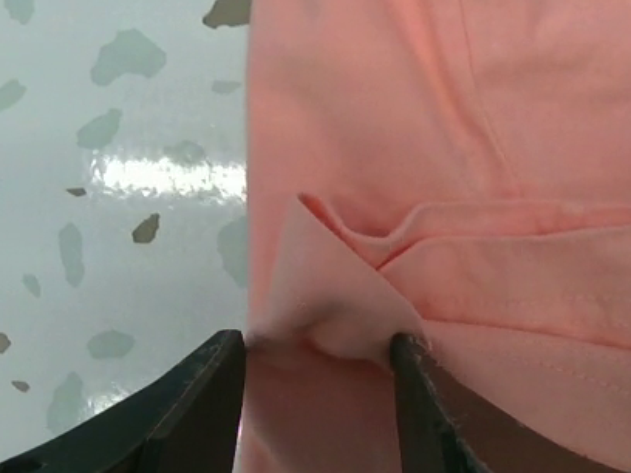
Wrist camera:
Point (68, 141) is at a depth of 18 centimeters.
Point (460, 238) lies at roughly 16 centimeters from the camera.
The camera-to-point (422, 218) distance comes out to 16 centimeters.
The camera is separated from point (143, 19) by 17 centimeters.
